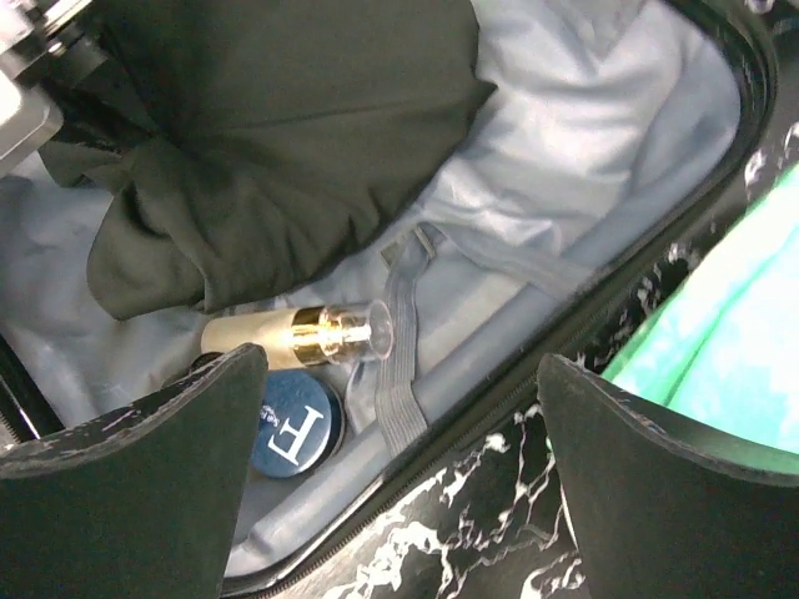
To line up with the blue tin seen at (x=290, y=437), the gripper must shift left.
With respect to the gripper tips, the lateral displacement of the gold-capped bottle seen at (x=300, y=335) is 5.9 centimetres to the left.
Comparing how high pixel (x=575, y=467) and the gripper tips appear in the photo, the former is lower.
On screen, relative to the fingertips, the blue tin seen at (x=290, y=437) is lower.
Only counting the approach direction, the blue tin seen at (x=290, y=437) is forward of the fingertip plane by 4.5 centimetres.
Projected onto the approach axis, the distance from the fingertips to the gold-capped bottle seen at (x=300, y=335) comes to 8.9 centimetres.
